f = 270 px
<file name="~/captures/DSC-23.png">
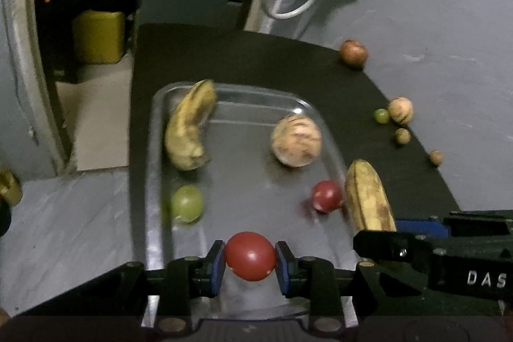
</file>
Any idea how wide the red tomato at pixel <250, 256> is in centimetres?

2.7

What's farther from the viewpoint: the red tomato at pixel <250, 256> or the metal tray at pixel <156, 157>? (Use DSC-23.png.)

metal tray

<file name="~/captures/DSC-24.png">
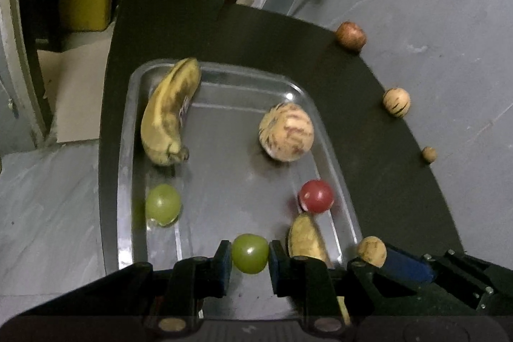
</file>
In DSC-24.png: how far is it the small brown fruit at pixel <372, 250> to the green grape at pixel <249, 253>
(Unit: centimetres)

10.3

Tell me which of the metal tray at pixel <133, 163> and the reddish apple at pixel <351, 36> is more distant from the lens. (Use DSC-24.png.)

reddish apple

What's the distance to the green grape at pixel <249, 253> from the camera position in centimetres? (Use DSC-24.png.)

14.3

